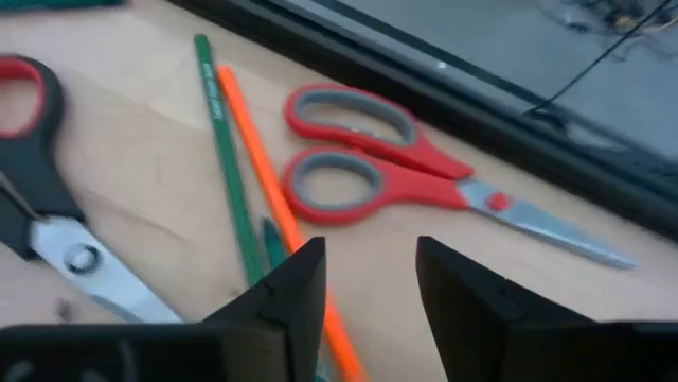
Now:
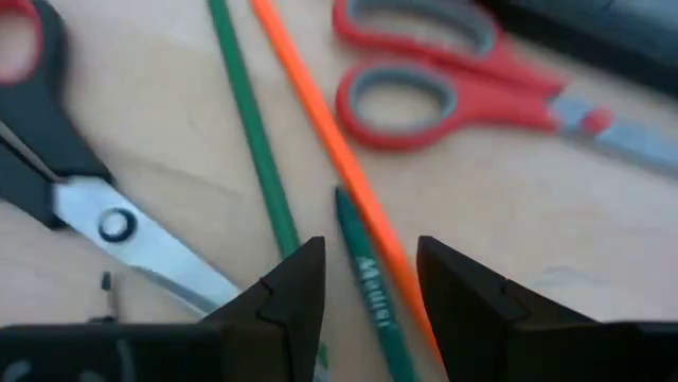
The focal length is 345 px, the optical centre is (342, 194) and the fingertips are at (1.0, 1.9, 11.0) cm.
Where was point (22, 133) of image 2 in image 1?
[14, 177]
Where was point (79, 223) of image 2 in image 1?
[51, 255]
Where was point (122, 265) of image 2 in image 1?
[81, 294]
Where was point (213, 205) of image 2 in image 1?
[171, 250]
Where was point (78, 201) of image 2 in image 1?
[53, 237]
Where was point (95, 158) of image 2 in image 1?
[73, 202]
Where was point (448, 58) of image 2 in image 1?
[377, 147]
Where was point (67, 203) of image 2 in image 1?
[42, 238]
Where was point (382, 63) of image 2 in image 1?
[324, 151]
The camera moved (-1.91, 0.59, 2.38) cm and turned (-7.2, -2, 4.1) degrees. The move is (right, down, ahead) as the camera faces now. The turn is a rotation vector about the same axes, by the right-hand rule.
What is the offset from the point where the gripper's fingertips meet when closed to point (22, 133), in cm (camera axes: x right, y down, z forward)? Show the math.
Same point in image 1: (14, 177)
Lens distortion: small
Without the rotation = (14, 177) rotated by (7.2, 2, -4.1) degrees = (31, 157)
Shift in y = 157 - 133 = 24 px
Pixels from centre = 157 - 194 = -37 px
Depth = (focal length * move down - pixels from centre * move ahead) / shift = (345 * 0.59 - (-37) * 2.38) / 24 = (203.55 - (-88.06)) / 24 = 291.61 / 24 = 12.2 cm
Right of the camera ~ -11.5 cm
Down from the camera ~ -2.2 cm
Offset = (right, down, depth) - fingertips = (-11.5, -2.2, 12.2) - (1.0, 1.9, 11.0) = (-12.5, -4.1, 1.2) cm
Between the fingers? no
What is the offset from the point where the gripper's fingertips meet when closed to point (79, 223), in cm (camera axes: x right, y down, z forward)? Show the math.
Same point in image 1: (51, 255)
Lens distortion: small
Without the rotation = (51, 255) rotated by (7.2, 2, -4.1) degrees = (79, 229)
Shift in y = 229 - 223 = 6 px, too small to triangulate
Depth ~ 10.8 cm
Right of the camera = (x - centre x) * depth / focal length = (79 - 342) * 10.8 / 345 = -8.2 cm
Down from the camera = (y - centre y) * depth / focal length = (223 - 194) * 10.8 / 345 = 0.9 cm
Offset = (right, down, depth) - fingertips = (-8.2, 0.9, 10.8) - (1.0, 1.9, 11.0) = (-9.2, -1.0, -0.2) cm
Between the fingers? no
